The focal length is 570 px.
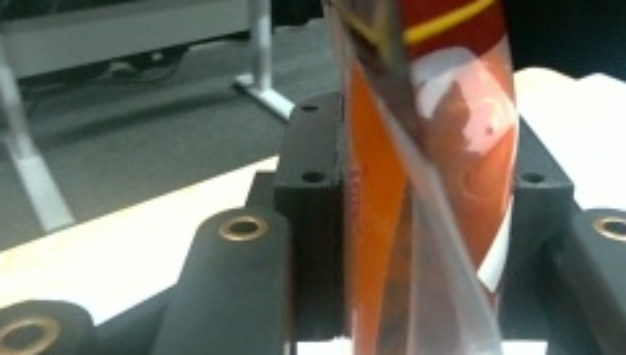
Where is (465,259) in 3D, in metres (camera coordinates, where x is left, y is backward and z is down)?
(-0.019, -0.069, 0.010)

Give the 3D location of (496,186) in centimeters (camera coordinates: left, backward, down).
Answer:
(-2.3, -7.0, 0.1)

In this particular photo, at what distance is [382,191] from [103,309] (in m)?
0.291

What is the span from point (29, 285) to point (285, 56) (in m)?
2.038

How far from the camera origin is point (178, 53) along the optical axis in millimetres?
2245

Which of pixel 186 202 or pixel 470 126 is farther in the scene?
pixel 186 202

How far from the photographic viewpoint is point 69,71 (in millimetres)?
2069

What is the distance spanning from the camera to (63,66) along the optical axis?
64.40 inches

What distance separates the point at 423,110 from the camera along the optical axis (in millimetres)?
64

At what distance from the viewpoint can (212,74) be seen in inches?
85.93

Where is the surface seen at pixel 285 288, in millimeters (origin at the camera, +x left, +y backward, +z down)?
(3, -69, 13)

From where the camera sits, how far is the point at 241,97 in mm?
2037

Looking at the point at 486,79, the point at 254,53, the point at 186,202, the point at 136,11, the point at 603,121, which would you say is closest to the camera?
the point at 486,79

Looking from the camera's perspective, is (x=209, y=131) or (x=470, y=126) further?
(x=209, y=131)

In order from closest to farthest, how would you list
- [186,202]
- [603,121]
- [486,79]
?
[486,79] < [186,202] < [603,121]

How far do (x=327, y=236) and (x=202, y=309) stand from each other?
2.7cm

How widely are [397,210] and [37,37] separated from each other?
66.86 inches

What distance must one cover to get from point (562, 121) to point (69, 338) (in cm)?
53.2

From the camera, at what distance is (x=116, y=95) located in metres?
2.026

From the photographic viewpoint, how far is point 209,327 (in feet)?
0.204

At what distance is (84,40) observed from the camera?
5.351ft

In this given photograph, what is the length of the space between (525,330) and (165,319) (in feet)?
0.185

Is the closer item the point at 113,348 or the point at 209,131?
the point at 113,348
